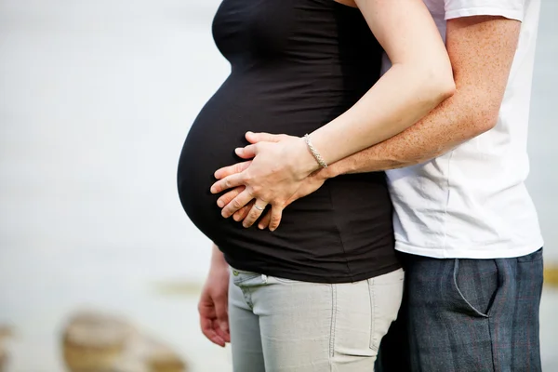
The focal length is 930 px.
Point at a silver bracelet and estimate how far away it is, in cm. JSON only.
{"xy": [314, 152], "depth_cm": 135.4}
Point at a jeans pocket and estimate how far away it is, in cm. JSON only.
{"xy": [384, 304], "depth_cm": 143.8}
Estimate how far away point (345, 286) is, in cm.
140.7
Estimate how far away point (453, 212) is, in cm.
139.3
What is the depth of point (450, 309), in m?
1.396
